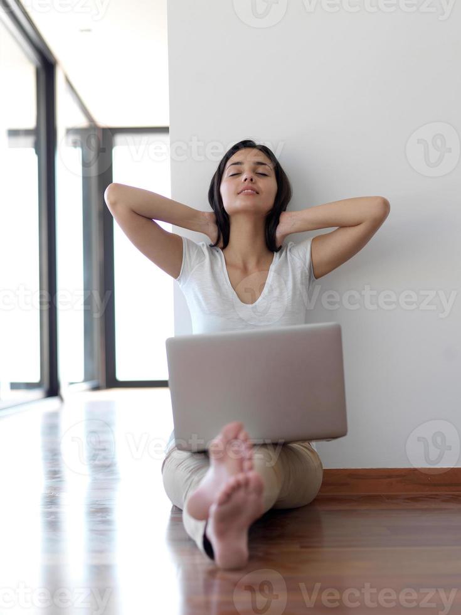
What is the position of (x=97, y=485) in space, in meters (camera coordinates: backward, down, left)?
(-2.00, 0.61, 0.46)

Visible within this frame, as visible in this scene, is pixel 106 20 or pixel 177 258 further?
pixel 106 20

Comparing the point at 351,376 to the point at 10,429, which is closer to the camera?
the point at 351,376

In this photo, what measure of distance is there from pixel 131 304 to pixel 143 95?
2.06 m

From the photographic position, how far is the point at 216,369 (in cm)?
131

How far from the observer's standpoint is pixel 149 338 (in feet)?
19.7

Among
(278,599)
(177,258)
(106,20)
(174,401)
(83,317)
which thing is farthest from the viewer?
(83,317)

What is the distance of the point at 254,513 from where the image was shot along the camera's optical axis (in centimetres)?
109

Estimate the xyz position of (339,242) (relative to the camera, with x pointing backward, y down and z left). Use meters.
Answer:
(-1.81, -0.20, -0.34)

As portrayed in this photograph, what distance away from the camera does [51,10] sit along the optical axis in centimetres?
398

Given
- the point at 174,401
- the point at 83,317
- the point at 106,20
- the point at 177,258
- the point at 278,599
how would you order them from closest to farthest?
1. the point at 278,599
2. the point at 174,401
3. the point at 177,258
4. the point at 106,20
5. the point at 83,317

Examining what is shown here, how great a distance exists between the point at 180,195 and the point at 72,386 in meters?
3.70

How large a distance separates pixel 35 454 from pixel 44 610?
5.45ft

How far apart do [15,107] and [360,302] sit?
10.3ft

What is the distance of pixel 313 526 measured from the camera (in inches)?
59.3

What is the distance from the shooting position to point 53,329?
4762 mm

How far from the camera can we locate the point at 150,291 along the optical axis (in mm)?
5941

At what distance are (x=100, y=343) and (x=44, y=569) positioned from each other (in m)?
5.00

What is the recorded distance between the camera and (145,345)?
6043mm

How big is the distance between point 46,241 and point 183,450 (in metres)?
3.65

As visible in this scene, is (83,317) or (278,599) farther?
(83,317)

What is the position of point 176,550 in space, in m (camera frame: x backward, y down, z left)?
(-1.34, 0.56, 0.13)

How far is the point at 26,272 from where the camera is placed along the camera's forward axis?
418 centimetres
